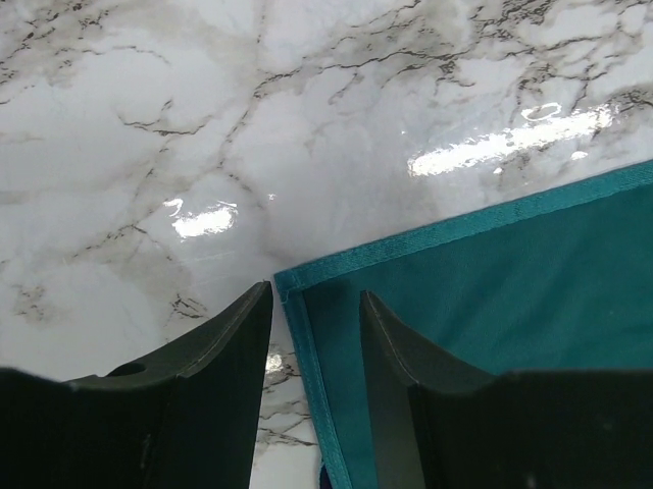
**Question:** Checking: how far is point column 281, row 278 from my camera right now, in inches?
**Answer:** approx. 6.3 inches

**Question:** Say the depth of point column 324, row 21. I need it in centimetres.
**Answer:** approx. 14.2 centimetres

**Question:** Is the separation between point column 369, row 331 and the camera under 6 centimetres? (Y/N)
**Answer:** N

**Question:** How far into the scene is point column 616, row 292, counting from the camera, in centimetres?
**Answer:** approx. 17.0 centimetres

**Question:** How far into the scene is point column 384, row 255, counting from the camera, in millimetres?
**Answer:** approx. 161 millimetres

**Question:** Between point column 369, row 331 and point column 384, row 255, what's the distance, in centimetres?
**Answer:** approx. 5.9 centimetres

